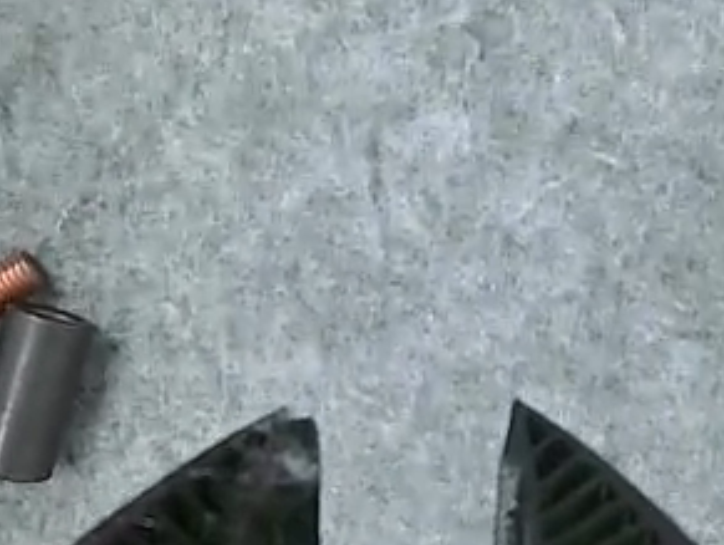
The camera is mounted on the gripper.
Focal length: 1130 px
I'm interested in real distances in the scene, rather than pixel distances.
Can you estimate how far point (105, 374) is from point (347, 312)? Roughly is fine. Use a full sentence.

Point (347, 312) and point (105, 374) are 5 cm apart.

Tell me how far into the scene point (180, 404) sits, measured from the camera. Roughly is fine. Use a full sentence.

Along the camera's viewing axis, point (180, 404) is 24 cm out.

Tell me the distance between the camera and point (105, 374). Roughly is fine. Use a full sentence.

The estimated depth of point (105, 374) from the camera is 24 cm.

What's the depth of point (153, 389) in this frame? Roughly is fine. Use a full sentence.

The depth at point (153, 389) is 24 cm.

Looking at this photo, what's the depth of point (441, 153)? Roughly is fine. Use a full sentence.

From the lens, point (441, 153) is about 24 cm away.

